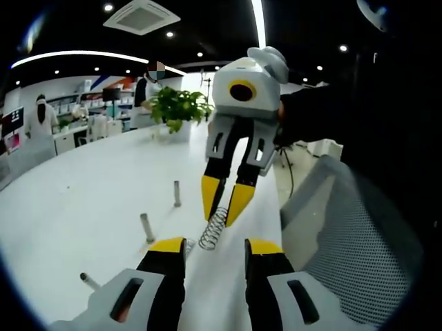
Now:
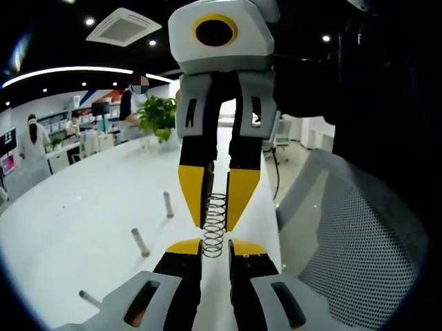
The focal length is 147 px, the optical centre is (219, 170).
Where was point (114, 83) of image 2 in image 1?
[128, 71]
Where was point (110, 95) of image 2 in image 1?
[122, 82]
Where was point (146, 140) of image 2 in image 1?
[156, 129]
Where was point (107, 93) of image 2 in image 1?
[119, 80]
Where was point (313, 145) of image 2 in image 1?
[320, 151]
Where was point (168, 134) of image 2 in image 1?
[179, 126]
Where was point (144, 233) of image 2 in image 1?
[152, 219]
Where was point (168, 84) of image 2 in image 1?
[182, 76]
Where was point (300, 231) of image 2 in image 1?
[302, 231]
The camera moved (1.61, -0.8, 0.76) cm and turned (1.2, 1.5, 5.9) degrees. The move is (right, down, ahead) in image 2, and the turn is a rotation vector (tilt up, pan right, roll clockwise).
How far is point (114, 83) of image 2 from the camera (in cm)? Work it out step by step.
Match in image 1: (128, 71)
Lens distortion: too large to triangulate
Depth by eye ≈ 359.1 cm
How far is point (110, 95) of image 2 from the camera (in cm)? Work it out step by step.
Match in image 1: (122, 82)
Lens distortion: too large to triangulate
Depth by eye ≈ 365.7 cm
